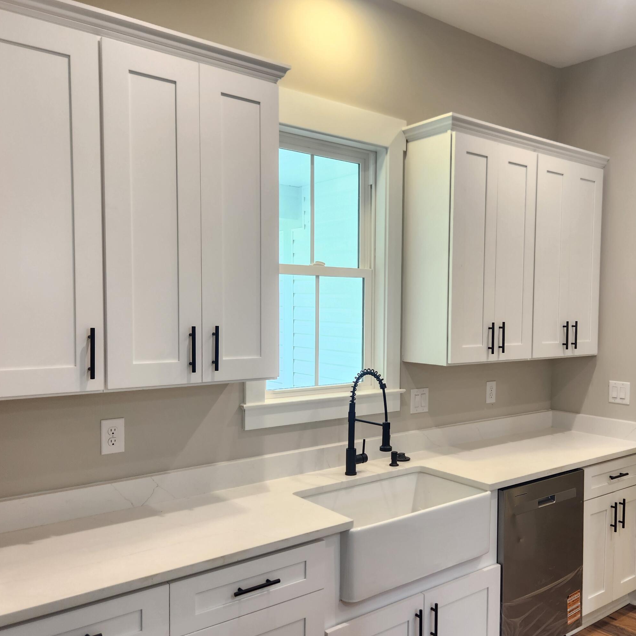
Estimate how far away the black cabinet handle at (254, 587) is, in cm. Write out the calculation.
Edges: (233, 593), (280, 579)
Real size ≈ 14.7 cm
Size in pixels = √((280 − 233)² + (593 − 579)²) = 49 px
Focal length ≈ 640 px
Distance from the camera = focal length × real size / size in pixels = 640 × 14.7 / 49 = 192.0 cm
